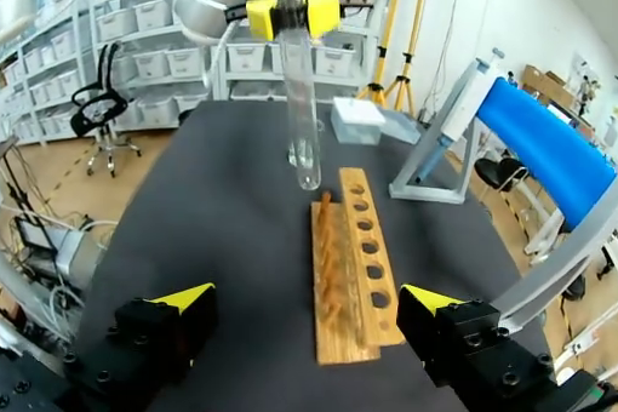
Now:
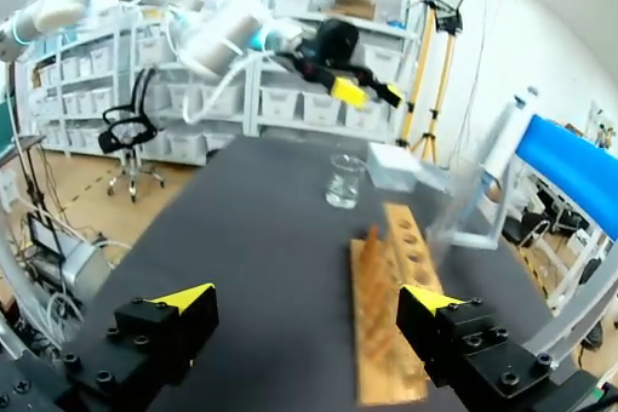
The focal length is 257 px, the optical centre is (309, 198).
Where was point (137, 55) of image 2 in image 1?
[98, 32]
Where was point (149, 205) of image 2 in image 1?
[129, 176]
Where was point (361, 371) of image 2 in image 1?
[318, 333]
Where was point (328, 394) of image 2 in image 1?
[293, 355]
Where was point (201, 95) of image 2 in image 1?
[167, 60]
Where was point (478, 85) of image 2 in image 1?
[453, 29]
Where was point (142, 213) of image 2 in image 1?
[123, 186]
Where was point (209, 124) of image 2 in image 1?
[178, 86]
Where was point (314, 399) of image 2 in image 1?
[280, 360]
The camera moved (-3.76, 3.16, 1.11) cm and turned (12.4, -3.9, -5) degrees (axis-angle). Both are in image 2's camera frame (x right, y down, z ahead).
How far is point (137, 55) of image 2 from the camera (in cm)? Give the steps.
In image 1: (98, 32)
Lens distortion: too large to triangulate
Depth ≈ 161.0 cm
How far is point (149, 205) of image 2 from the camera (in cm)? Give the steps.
In image 1: (129, 176)
Lens distortion: too large to triangulate
Depth ≈ 161.9 cm
